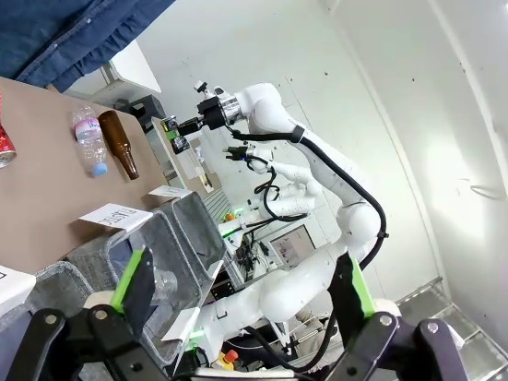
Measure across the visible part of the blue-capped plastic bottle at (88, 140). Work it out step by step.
True span ≈ 5.5 cm
Opposite edges: (79, 143), (103, 137)
Apparent span = sqrt((103 - 79)^2 + (143 - 137)^2) = 25 px
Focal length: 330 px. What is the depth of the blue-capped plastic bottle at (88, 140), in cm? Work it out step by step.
Depth = focal length * true span / apparent span = 330 * 5.5 / 25 = 72.6 cm
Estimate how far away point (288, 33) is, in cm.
342.7
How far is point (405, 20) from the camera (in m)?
2.097
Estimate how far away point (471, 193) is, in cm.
224.1
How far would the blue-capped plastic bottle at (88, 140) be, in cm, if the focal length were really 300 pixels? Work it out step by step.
Depth = focal length * true span / apparent span = 300 * 5.5 / 25 = 66.0 cm
